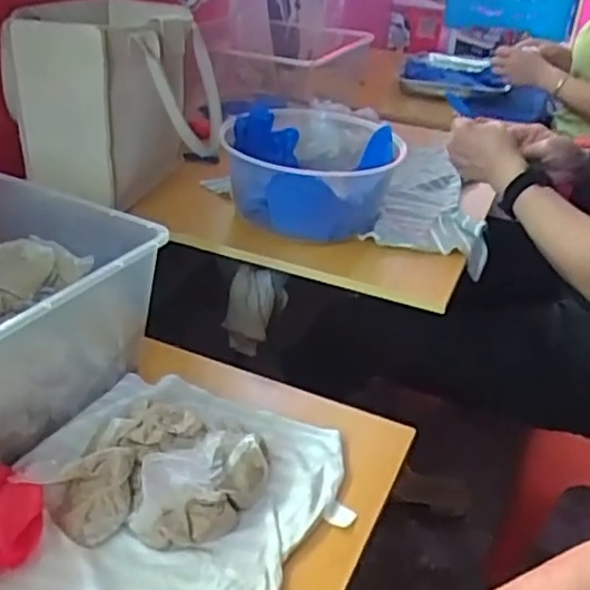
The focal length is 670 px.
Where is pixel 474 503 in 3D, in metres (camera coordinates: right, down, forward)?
(0.313, 0.363, 1.176)

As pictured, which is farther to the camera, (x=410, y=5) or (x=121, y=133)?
(x=410, y=5)

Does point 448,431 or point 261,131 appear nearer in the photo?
point 261,131

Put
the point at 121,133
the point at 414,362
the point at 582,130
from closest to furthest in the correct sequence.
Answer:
the point at 121,133, the point at 414,362, the point at 582,130

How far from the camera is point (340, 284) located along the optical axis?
29.55 inches

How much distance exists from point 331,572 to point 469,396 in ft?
2.010

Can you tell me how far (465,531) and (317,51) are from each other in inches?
40.96

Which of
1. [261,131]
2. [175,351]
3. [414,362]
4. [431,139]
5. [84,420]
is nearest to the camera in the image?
[84,420]

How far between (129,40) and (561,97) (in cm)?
102.1

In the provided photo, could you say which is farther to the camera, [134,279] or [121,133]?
[121,133]

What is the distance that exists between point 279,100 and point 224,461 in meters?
0.935

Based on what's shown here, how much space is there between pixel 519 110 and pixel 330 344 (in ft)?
2.822

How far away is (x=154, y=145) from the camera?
2.778ft

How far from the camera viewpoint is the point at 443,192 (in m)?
0.965

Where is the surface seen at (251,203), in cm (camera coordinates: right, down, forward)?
(-5.2, -10.9, 79.3)

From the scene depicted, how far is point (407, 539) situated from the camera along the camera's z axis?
1142mm

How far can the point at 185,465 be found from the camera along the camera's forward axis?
0.454 metres

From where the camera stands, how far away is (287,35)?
1.380 meters

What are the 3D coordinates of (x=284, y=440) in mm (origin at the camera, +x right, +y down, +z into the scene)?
(-9, 124, 577)

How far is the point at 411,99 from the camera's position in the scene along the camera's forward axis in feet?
4.788

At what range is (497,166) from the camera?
0.842 m

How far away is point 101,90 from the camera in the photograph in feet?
2.499

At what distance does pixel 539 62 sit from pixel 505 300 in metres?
0.769
